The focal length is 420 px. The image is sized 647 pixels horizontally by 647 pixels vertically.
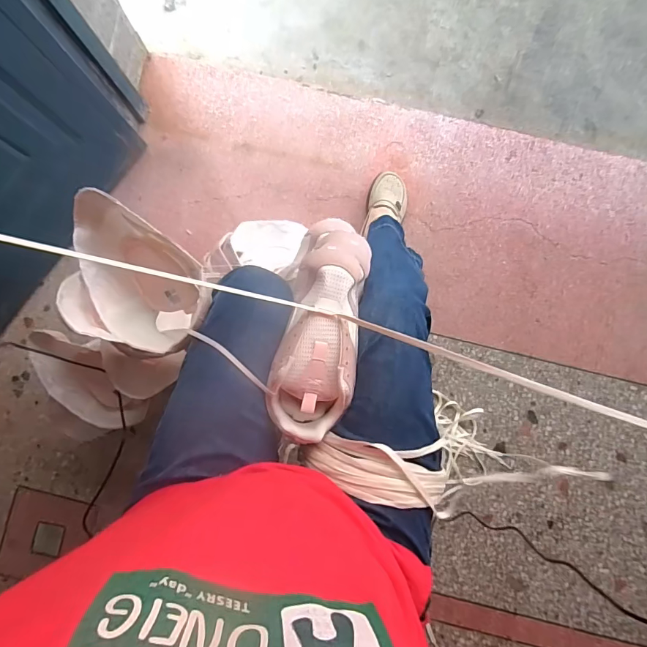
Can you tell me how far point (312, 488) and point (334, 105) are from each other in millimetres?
894

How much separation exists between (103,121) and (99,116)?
0.053 ft

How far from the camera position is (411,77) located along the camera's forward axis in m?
1.047

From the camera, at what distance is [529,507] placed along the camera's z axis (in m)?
0.923

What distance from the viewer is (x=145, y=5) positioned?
3.509ft

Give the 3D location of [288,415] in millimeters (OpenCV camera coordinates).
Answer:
(-44, 115, 521)

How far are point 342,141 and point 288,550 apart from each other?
2.951 ft

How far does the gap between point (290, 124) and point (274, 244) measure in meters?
0.323

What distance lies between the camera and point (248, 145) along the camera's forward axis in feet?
3.226

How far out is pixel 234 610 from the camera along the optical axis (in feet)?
0.817

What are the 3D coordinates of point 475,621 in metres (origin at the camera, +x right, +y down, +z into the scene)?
(0.338, 0.663, 0.925)

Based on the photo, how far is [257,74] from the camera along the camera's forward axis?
1.032 meters

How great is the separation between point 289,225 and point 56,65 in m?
0.476

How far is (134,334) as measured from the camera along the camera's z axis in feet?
1.888

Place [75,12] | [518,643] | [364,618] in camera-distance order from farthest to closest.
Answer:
[518,643], [75,12], [364,618]

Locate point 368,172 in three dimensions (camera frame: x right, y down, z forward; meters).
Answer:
(0.106, -0.357, 0.981)

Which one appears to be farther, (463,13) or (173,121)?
(463,13)

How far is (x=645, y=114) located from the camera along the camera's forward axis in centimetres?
109.2

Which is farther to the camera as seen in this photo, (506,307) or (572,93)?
(572,93)

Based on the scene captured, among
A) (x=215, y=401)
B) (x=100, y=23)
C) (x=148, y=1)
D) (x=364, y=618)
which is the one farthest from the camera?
(x=148, y=1)

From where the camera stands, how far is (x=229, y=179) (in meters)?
0.969

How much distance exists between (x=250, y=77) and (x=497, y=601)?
134.9 cm

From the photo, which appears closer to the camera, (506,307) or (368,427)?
(368,427)
